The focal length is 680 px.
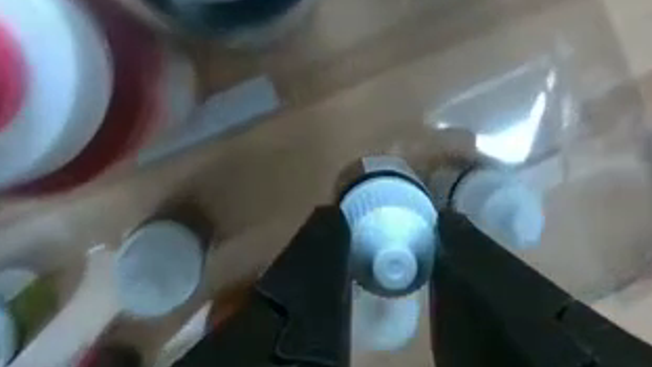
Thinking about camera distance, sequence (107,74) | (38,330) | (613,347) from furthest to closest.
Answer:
(38,330)
(107,74)
(613,347)

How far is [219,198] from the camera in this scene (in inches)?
7.08

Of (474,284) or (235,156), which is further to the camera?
(235,156)

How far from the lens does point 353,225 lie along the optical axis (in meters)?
0.102

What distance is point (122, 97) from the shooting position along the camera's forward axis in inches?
3.81

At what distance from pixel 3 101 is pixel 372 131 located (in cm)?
11.5

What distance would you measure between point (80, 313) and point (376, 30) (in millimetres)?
107

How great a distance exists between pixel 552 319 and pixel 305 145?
11.4 centimetres

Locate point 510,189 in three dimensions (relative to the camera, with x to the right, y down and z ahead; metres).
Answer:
(0.039, 0.001, 0.141)

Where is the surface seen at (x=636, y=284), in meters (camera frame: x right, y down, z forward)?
(0.088, 0.028, 0.191)

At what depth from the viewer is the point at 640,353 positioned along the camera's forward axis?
0.065 m

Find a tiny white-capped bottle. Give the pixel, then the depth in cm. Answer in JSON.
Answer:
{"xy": [393, 250], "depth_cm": 9.9}

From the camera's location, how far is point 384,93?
0.178 meters

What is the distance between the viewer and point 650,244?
190 mm

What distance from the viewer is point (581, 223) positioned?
0.187m

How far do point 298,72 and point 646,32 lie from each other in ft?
0.315

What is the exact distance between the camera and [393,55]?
17.7cm
